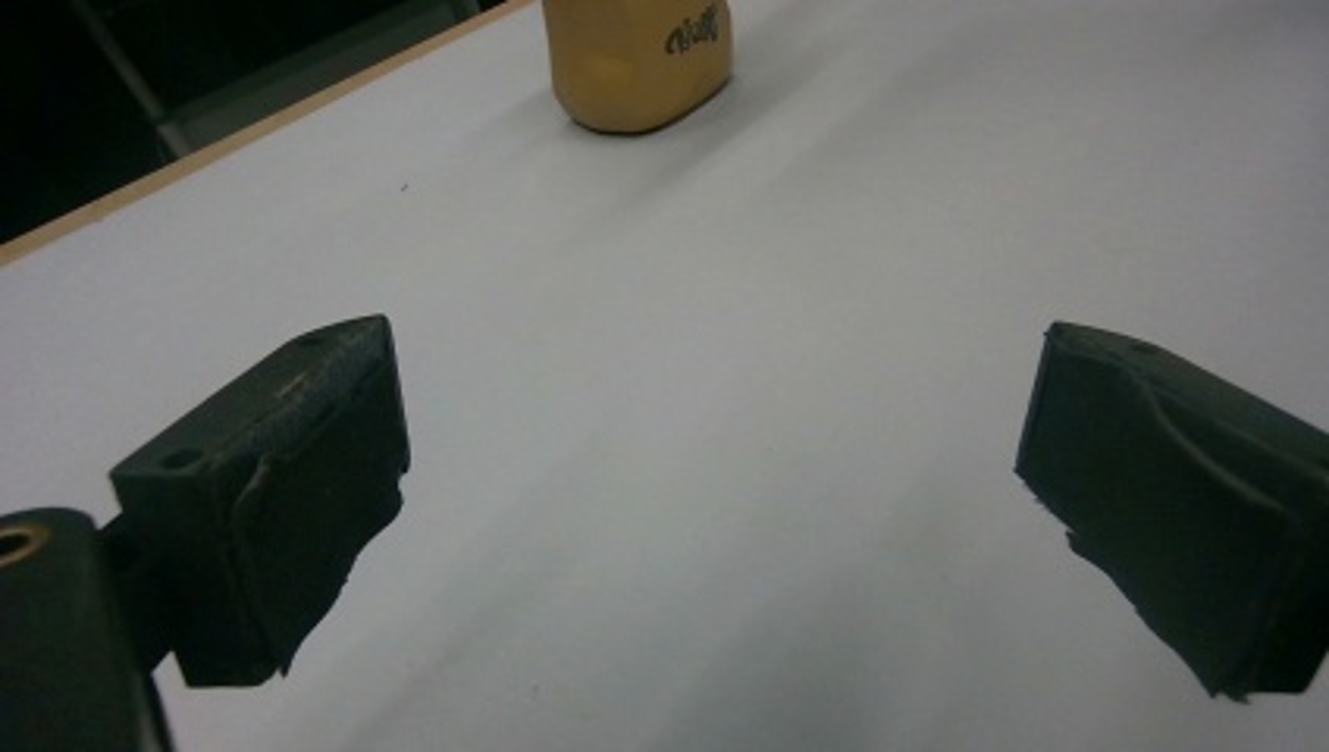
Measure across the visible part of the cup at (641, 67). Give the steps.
Physical span ≈ 7.9 cm
Edge pixels: (553, 67), (731, 67)
Span in pixels = 731 - 553 = 178 px
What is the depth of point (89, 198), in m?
1.308
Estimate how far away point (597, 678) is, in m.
0.134
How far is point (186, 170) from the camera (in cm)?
42.3
